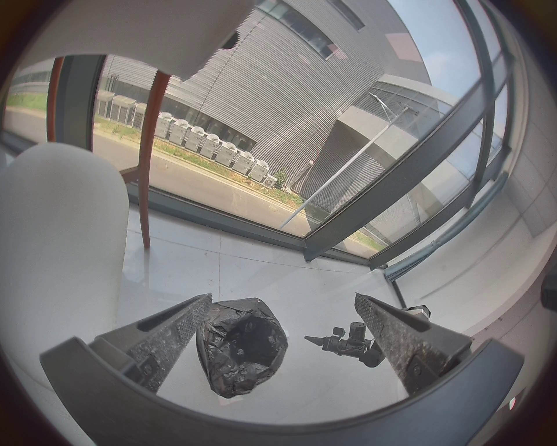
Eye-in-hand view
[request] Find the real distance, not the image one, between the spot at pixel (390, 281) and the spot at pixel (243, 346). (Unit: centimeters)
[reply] Straight line: 309.2 centimeters.
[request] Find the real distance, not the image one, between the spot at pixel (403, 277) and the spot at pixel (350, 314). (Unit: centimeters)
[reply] Straight line: 213.2 centimeters.
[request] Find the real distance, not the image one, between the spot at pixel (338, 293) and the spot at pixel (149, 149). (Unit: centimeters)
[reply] Straight line: 138.1 centimeters.
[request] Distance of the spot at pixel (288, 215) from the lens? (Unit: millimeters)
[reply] 914 millimeters or so.
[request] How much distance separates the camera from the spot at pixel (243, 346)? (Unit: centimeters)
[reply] It's about 38.1 centimeters away.
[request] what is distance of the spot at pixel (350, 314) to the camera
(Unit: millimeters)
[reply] 1074 millimeters from the camera.
